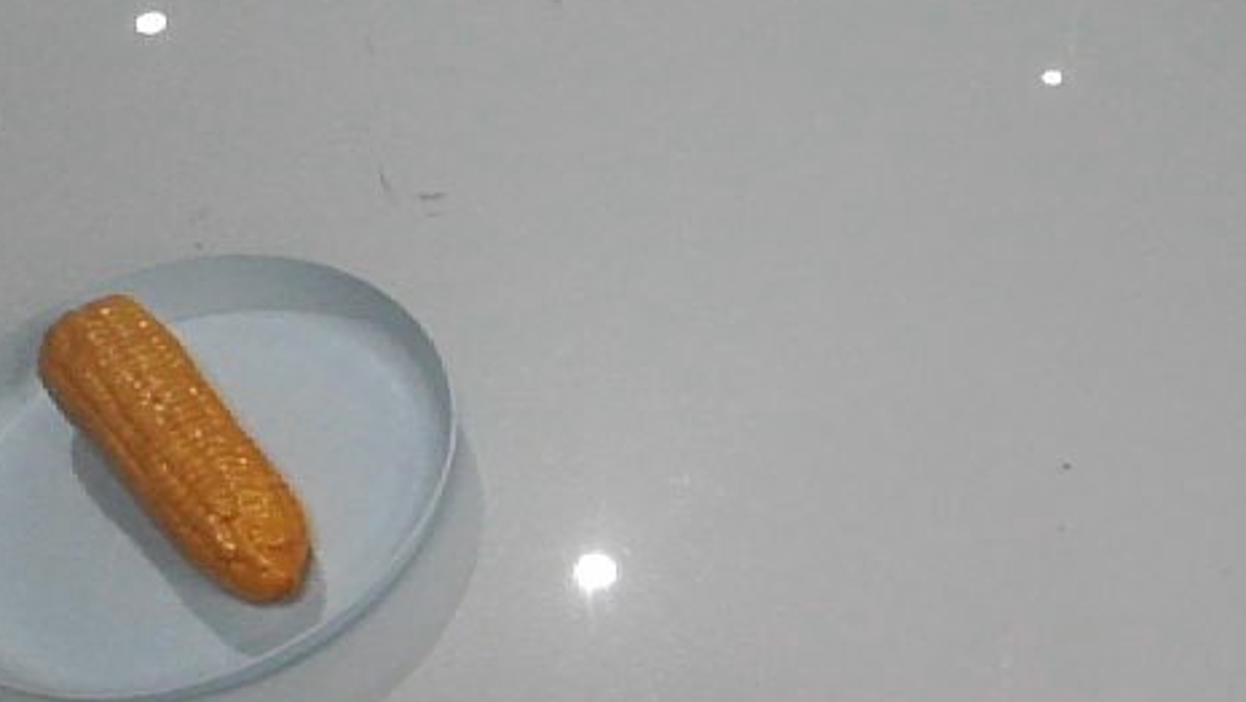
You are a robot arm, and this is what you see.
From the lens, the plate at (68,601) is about 17.1 inches away.
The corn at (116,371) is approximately 1.5 inches in width.
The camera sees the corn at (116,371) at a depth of 17.1 inches.
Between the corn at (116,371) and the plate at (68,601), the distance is 3.0 inches.
